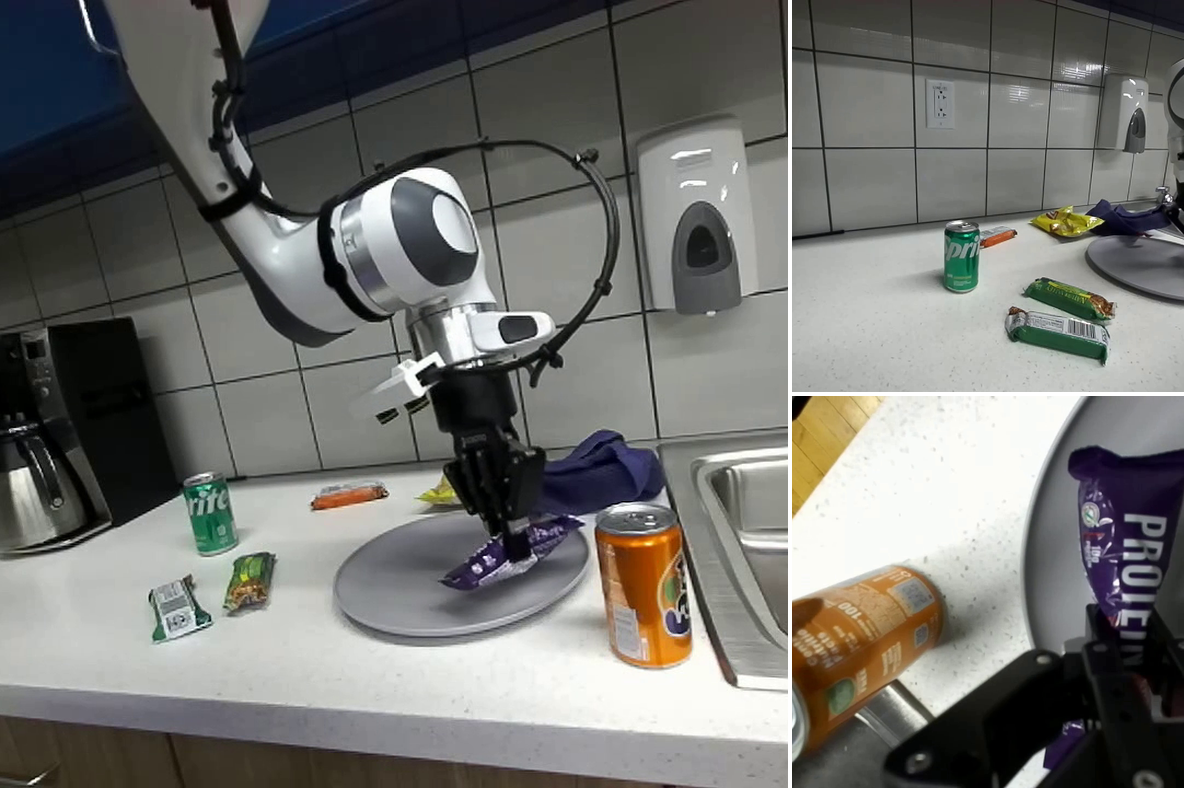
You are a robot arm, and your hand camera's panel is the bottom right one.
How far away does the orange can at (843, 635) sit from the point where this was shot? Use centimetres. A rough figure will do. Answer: approx. 17 cm
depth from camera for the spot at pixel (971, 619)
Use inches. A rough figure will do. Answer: approx. 9 in
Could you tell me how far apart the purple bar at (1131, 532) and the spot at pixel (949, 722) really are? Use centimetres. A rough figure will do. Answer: approx. 8 cm
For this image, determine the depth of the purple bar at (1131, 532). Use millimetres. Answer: approx. 128 mm
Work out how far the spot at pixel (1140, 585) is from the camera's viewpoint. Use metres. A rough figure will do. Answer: approx. 0.13 m
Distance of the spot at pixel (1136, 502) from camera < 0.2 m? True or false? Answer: true
